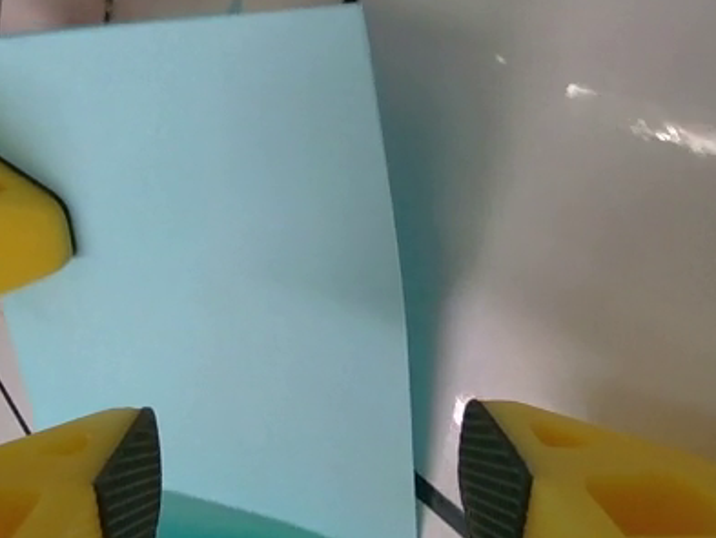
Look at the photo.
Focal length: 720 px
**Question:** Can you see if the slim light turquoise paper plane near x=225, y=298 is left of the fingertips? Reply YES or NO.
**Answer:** YES.

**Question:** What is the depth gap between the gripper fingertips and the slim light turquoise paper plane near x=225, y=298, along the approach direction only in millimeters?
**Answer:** 34

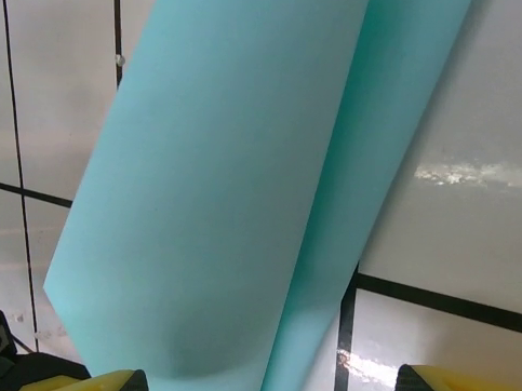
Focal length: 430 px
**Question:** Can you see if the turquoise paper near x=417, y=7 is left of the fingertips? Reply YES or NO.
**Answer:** NO.

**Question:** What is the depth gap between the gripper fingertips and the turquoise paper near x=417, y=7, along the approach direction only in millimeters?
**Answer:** 27

